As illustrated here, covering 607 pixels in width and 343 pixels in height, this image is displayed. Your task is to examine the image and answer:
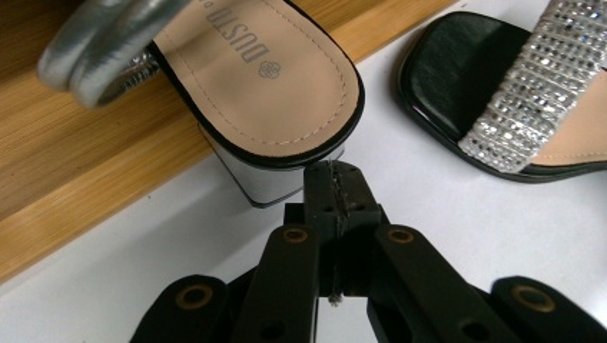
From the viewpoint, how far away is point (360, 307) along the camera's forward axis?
0.148 meters

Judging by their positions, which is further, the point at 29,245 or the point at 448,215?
the point at 448,215

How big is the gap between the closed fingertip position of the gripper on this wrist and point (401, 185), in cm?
6.6

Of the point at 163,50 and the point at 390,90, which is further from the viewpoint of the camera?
the point at 390,90

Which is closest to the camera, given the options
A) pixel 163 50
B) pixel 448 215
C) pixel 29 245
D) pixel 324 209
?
pixel 324 209

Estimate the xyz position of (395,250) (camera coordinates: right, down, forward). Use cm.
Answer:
(2.0, 1.7, 6.8)

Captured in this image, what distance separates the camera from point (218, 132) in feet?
0.297

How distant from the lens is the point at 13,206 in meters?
0.132

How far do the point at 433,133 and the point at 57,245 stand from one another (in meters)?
0.183

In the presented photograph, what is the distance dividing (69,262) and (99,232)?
17mm

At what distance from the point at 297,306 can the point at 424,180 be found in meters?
0.134

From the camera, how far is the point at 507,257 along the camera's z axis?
16.4 centimetres

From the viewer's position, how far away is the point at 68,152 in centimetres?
14.0

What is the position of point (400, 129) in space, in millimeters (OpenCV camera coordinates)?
(53, -24, 172)

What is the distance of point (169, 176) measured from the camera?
0.143 m

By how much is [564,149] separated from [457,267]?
86 mm

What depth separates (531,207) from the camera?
17.2 centimetres

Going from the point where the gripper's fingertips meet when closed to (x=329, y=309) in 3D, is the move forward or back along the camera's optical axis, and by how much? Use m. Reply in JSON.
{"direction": "forward", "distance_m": 0.032}

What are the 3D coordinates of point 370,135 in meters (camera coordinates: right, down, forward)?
(0.036, -0.020, 0.169)

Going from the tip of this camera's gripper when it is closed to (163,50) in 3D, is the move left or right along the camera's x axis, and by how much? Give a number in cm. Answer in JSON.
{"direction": "left", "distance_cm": 5.6}

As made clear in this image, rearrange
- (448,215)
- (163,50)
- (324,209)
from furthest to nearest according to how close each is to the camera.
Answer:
(448,215), (163,50), (324,209)

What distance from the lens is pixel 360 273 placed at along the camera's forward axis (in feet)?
0.272

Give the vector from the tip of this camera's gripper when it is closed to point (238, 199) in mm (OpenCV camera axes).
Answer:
(-41, 6, 38)

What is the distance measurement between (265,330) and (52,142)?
14.8 centimetres

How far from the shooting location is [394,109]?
17.5cm

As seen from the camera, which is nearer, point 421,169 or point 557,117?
point 557,117

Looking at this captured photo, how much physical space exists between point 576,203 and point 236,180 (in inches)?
7.54
